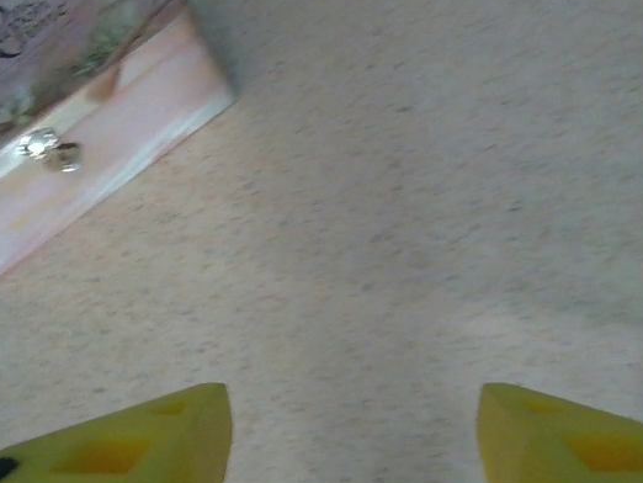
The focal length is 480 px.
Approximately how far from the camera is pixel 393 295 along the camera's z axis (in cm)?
28.7

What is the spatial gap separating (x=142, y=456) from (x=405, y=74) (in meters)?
0.321

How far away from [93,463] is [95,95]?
0.268m

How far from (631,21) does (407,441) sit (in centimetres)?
31.2

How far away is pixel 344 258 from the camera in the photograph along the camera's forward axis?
0.992ft

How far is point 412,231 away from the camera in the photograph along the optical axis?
0.978ft

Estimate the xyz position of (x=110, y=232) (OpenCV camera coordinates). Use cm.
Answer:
(-15.0, -0.7, 35.0)

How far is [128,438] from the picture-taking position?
7.5cm

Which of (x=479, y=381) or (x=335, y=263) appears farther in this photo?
(x=335, y=263)

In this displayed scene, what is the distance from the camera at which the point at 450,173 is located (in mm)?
306

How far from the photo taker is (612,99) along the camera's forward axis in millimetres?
297

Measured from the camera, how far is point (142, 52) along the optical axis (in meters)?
0.289

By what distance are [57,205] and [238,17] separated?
0.204 m

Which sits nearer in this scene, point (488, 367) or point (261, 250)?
point (488, 367)

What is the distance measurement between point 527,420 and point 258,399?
0.761 feet

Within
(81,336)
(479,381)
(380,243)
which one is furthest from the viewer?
(81,336)

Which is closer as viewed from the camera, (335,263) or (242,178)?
(335,263)

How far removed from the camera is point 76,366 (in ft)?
1.048

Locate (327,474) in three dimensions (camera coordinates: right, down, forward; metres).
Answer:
(0.003, 0.125, 0.262)

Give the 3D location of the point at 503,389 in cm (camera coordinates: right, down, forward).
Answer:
(3.2, 2.6, 8.4)

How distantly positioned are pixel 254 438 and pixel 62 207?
0.206 metres

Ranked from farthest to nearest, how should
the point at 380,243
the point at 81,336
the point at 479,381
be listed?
the point at 81,336
the point at 380,243
the point at 479,381

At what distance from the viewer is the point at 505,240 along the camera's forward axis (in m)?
0.282
